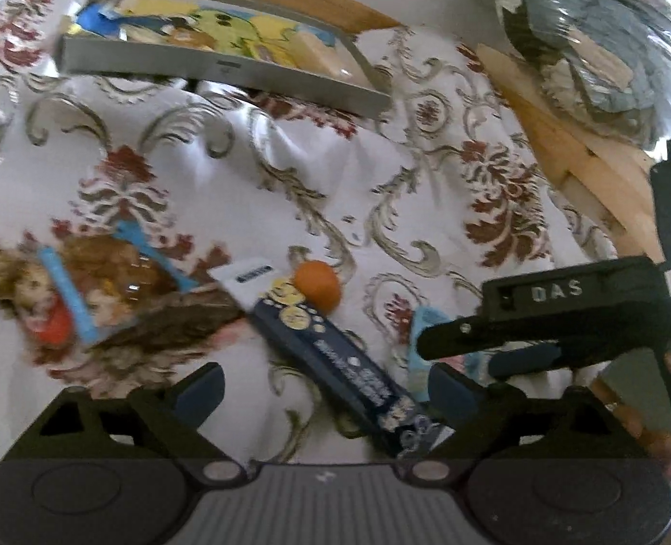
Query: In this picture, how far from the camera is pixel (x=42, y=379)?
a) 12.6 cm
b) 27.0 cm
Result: a)
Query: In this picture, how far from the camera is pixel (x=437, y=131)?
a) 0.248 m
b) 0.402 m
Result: b)
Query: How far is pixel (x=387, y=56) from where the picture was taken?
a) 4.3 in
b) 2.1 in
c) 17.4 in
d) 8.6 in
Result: c)
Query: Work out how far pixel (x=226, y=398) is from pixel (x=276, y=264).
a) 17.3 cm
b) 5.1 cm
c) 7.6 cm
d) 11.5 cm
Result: d)
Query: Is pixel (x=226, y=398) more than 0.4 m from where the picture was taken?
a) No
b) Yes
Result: a)
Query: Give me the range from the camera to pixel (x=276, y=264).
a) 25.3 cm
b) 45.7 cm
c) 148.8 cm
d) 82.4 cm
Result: a)
